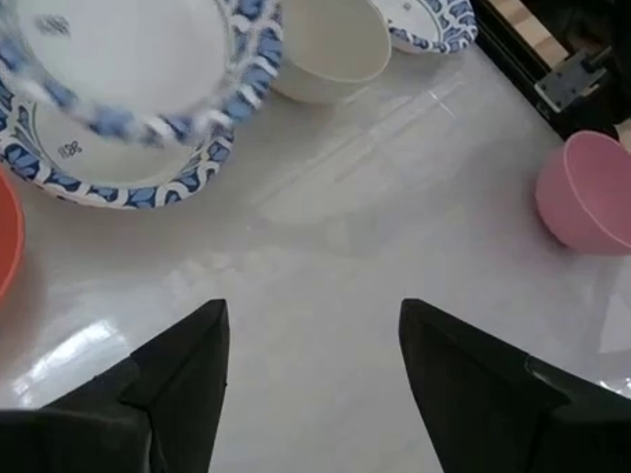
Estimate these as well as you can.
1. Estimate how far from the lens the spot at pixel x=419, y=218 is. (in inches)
18.8 in
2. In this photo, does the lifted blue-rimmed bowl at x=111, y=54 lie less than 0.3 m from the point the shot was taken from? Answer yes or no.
yes
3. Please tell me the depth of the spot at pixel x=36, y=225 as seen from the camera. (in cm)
31.0 cm
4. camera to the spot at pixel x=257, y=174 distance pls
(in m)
0.414 m
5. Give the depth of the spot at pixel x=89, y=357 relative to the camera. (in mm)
289 mm
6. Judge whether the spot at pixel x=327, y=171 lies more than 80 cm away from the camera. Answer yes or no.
no
